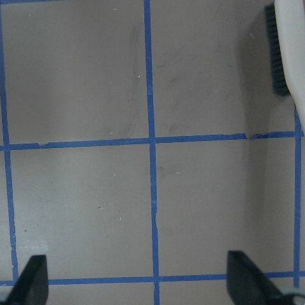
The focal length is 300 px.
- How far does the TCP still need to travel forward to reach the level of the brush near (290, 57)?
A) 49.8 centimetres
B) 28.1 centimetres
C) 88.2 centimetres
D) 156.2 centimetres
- B
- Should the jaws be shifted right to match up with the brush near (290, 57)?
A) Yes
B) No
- A
